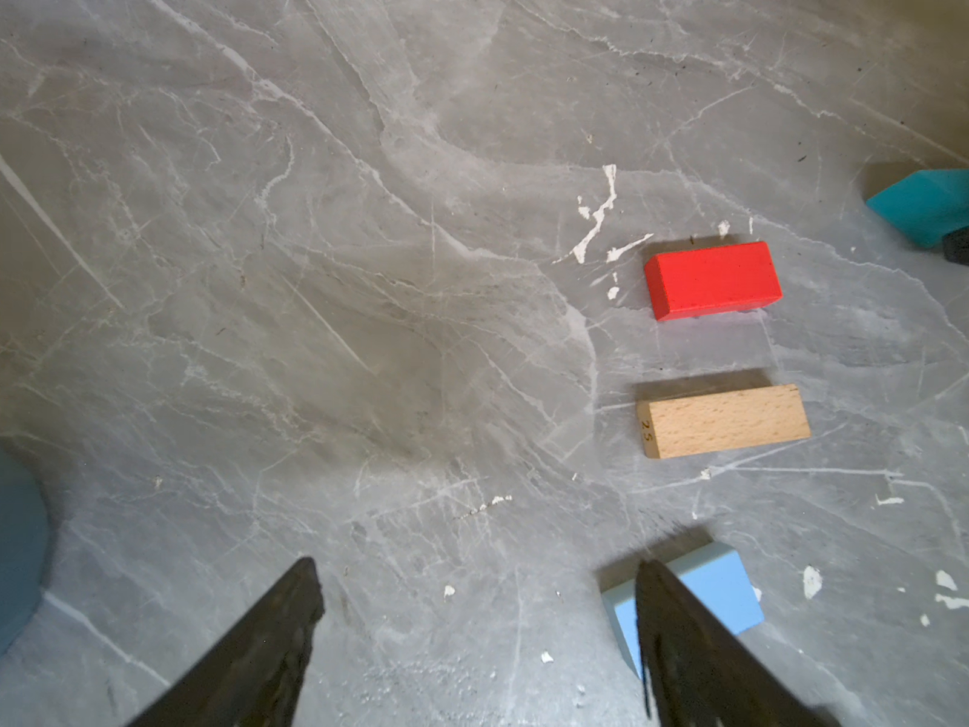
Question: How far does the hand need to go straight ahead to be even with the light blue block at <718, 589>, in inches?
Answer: Approx. 1.9 inches.

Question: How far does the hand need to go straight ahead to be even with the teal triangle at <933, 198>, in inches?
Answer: Approx. 6.3 inches.

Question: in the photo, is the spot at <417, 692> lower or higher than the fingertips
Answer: In the photo, the spot at <417, 692> appears lower than the fingertips.

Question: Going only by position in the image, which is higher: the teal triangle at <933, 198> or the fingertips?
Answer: The teal triangle at <933, 198> is higher in the image.

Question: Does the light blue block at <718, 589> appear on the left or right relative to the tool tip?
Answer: Confirmed: right.

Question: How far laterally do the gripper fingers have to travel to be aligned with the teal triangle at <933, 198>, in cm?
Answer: For the teal triangle at <933, 198>: 24.1 centimeters to the right.

